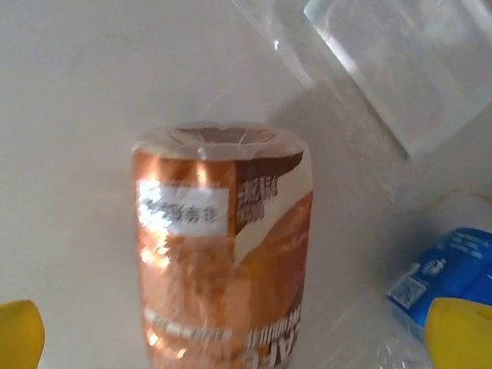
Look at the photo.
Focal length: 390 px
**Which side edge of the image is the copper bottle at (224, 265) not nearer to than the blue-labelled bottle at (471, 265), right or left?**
Right.

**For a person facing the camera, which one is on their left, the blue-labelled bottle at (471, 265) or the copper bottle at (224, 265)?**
The blue-labelled bottle.

